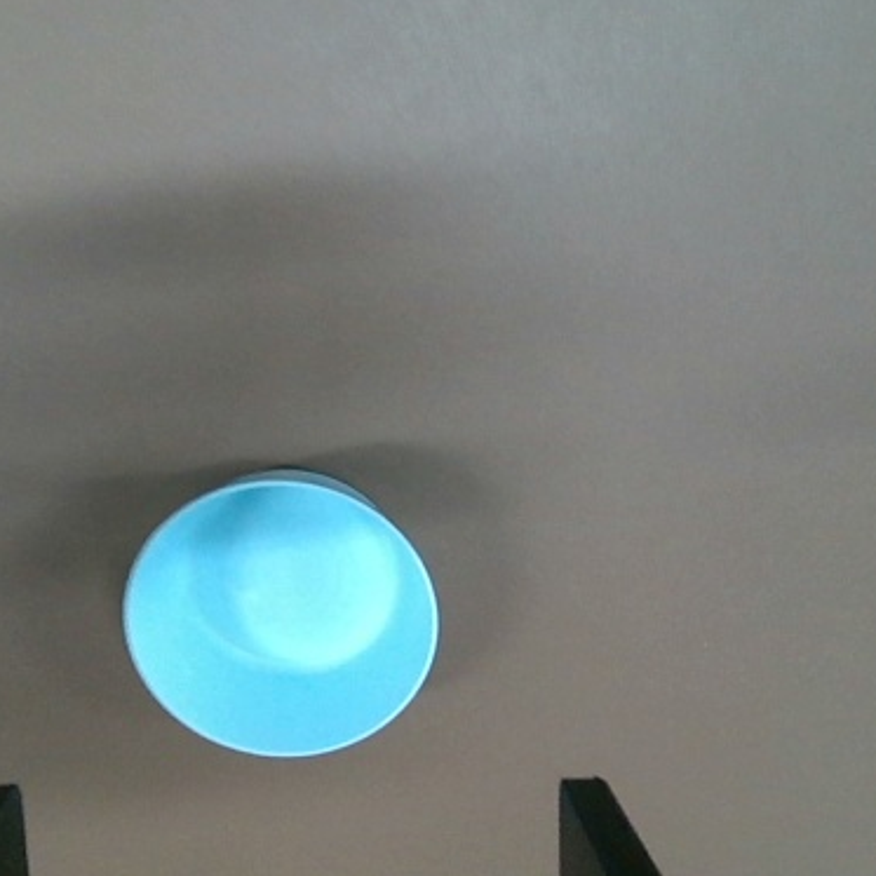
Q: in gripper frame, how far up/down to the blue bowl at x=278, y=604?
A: 2.6 centimetres down
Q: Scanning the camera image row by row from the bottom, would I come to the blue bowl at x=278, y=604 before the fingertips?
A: no
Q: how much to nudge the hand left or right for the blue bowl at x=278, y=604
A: 2.0 centimetres left
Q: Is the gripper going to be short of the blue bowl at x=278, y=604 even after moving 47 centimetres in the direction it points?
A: no
